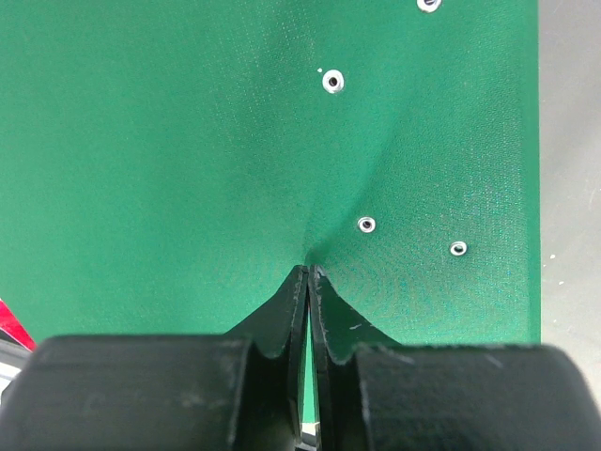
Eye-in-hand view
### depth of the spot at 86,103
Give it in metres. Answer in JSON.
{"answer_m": 0.143}

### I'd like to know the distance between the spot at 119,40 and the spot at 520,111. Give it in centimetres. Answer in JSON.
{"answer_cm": 13.5}

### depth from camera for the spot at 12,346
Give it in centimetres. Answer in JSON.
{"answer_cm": 31.2}

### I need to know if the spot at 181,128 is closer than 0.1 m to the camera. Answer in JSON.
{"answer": false}

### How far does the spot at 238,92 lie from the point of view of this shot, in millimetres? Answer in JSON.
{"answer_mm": 126}

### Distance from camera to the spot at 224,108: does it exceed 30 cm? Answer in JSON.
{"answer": false}

